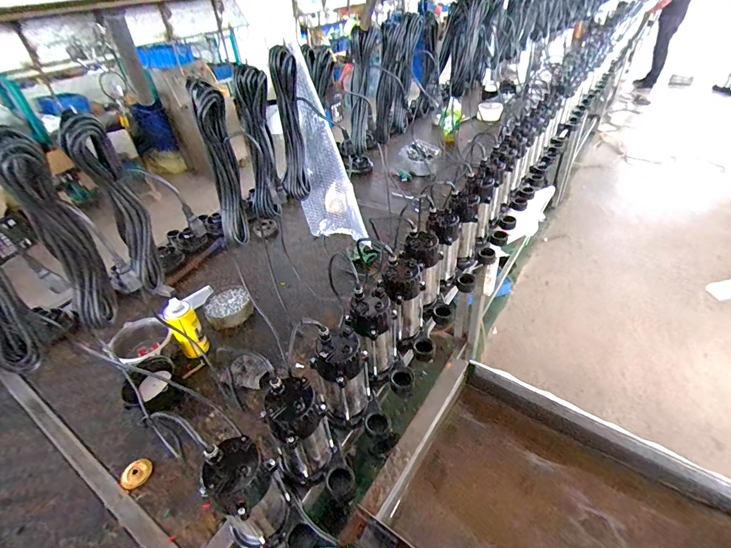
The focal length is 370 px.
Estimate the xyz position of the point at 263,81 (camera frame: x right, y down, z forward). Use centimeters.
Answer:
(-21.8, -41.3, 79.1)

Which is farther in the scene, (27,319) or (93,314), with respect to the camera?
(93,314)

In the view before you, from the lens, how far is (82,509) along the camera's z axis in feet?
2.372

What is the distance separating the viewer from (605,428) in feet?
2.615

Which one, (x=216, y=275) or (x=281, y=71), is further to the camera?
(x=216, y=275)

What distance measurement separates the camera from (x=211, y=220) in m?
1.476

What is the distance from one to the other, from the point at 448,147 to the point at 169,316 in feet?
4.565

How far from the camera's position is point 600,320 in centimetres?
203.3

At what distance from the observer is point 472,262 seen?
3.940 feet

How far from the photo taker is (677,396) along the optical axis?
65.15 inches

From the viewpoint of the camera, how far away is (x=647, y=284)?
2.192 meters

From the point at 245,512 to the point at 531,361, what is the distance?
166.2cm

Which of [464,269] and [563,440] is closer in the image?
[563,440]

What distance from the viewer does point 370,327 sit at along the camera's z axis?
0.771 m

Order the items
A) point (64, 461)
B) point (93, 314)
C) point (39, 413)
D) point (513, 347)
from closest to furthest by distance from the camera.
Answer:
point (93, 314) → point (64, 461) → point (39, 413) → point (513, 347)

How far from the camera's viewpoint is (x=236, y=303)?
1.092 metres

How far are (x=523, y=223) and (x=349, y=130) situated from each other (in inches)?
54.51

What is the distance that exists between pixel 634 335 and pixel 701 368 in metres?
0.291

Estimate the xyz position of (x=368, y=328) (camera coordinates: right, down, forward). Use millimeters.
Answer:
(6, 114, 772)

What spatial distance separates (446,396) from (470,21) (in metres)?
1.415

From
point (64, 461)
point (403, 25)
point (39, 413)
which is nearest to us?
point (64, 461)

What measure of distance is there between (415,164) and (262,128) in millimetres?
1050

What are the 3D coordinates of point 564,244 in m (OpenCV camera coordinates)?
(1.356, -0.199, 2.525)
